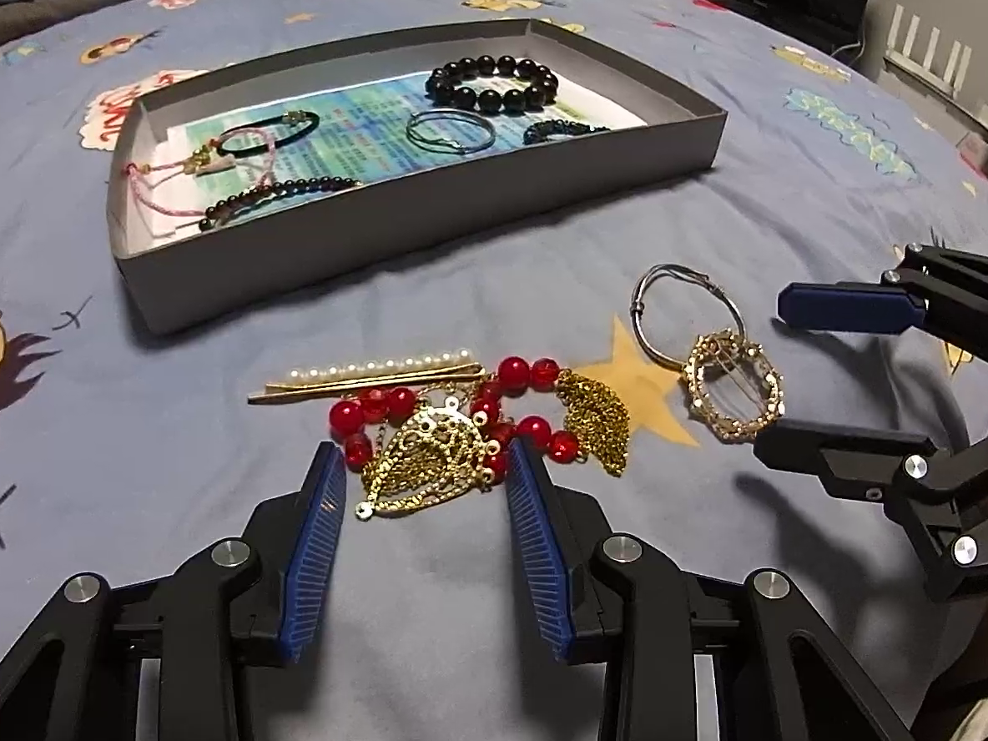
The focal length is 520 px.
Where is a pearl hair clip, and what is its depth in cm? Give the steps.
Position in the image: (458, 365)
Edges: (265, 388), (479, 363)
Apparent span = sqrt((479 - 265)**2 + (388 - 363)**2) = 215 px
True span ~ 6.3 cm
Depth = focal length * true span / apparent span = 520 * 6.3 / 215 = 15.2 cm
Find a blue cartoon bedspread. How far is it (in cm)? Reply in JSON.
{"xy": [3, 365], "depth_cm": 13.9}
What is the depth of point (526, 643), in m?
0.099
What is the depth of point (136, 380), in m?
0.145
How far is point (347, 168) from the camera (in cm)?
23.8
